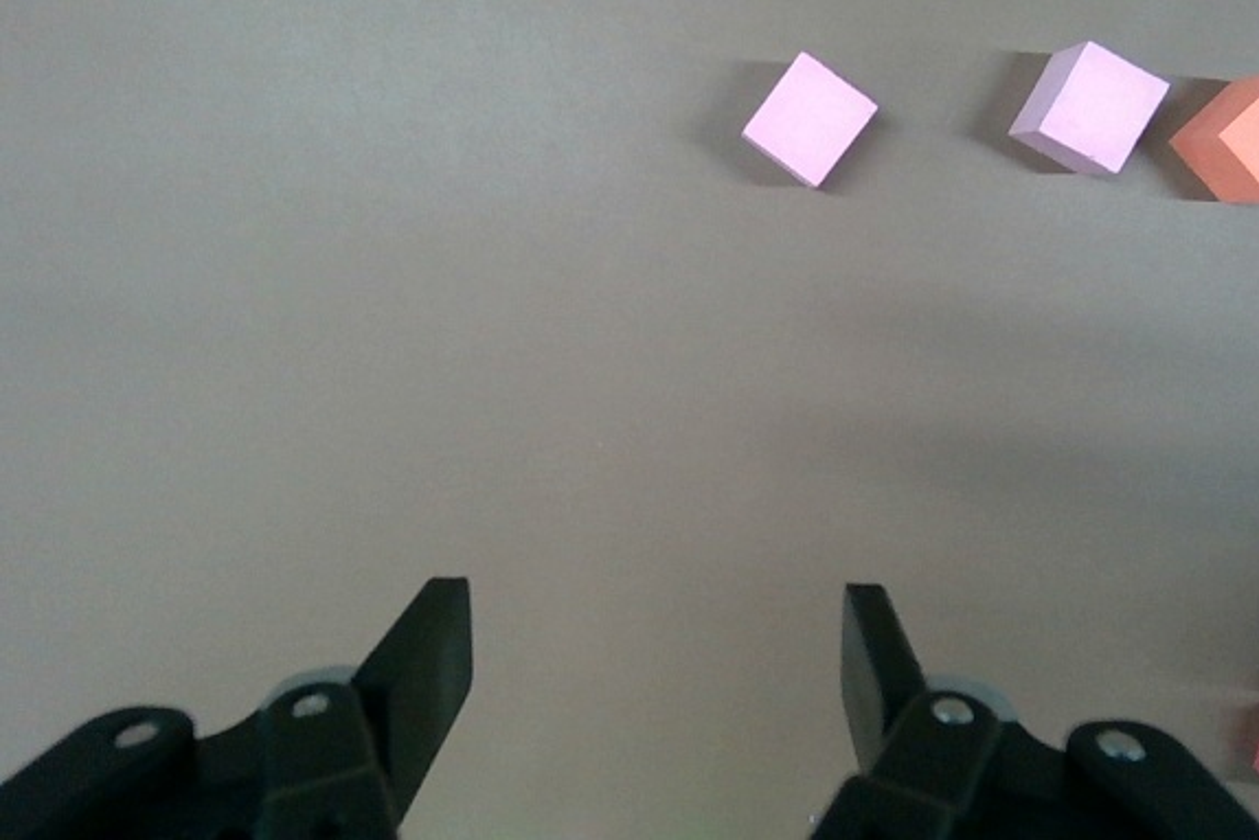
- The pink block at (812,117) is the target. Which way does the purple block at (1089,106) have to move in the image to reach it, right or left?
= left
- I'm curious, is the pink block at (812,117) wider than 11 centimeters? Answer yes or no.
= no
